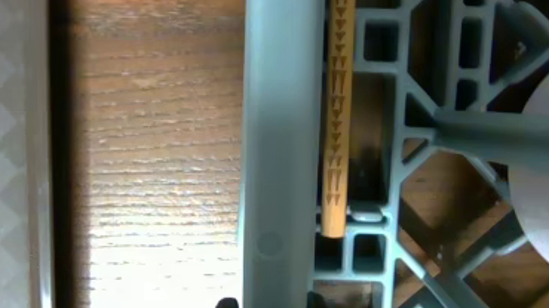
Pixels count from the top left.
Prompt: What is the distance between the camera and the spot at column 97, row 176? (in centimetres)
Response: 16.9 cm

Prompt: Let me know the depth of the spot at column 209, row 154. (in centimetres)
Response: 16.9 cm

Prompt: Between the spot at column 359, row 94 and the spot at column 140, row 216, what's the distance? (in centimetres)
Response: 8.8 cm

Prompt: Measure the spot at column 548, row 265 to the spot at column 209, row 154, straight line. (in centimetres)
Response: 12.7 cm

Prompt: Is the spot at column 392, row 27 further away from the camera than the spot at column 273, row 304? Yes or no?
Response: yes

